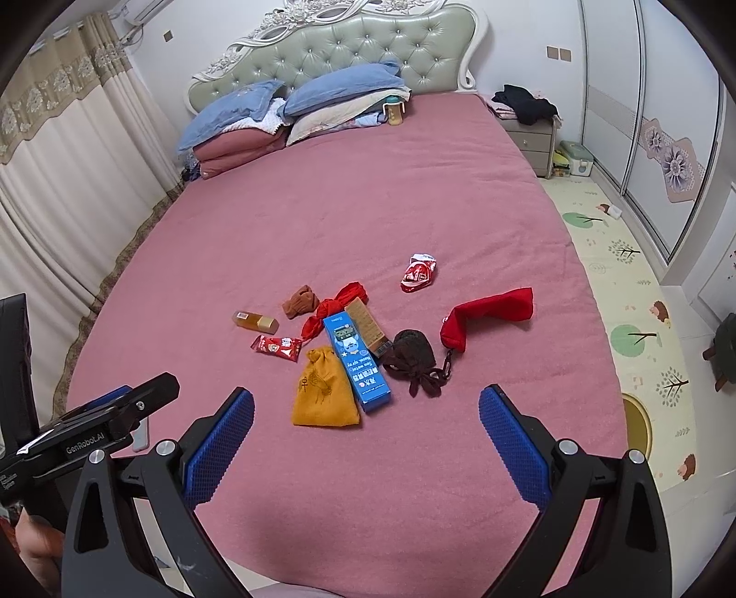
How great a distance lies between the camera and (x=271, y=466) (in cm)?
41.2

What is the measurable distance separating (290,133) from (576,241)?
5.319 feet

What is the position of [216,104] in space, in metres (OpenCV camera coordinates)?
(-0.884, -1.204, 1.153)

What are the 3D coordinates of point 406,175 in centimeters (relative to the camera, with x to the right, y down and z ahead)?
(12.5, -41.5, 80.6)

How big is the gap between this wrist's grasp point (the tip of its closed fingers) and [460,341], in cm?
32.5

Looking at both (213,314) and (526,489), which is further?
(213,314)

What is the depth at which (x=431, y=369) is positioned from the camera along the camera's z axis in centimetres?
43.0

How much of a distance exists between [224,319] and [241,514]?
18.02 inches

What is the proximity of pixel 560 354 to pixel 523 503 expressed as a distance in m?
0.26

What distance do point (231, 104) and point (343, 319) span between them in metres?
1.48

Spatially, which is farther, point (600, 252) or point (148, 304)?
point (600, 252)

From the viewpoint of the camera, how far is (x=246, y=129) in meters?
1.17

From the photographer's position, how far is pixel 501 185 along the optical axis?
68.7cm

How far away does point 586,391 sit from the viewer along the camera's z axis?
1.144 feet

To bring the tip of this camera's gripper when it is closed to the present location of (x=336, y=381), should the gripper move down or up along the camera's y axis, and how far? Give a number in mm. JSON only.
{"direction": "down", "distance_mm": 76}

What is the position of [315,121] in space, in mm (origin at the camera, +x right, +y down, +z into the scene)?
(-265, -974, 1217)

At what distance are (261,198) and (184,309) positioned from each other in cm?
52.1

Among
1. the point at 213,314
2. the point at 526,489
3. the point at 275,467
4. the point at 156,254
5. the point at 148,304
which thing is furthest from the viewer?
the point at 156,254

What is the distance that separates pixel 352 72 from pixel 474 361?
146.1 cm

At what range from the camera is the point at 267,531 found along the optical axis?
1.116ft

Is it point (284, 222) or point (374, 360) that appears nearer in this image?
point (374, 360)

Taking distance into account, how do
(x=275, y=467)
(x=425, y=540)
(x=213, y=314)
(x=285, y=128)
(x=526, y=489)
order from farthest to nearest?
1. (x=285, y=128)
2. (x=213, y=314)
3. (x=275, y=467)
4. (x=425, y=540)
5. (x=526, y=489)

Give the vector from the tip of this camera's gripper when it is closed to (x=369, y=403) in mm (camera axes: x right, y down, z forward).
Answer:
(3, 104, 274)

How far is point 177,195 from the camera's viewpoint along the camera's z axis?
68.00 inches

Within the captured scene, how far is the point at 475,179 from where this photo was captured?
724 mm

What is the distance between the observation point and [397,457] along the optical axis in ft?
1.24

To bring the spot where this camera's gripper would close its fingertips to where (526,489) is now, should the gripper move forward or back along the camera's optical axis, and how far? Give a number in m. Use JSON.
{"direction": "back", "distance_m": 0.061}
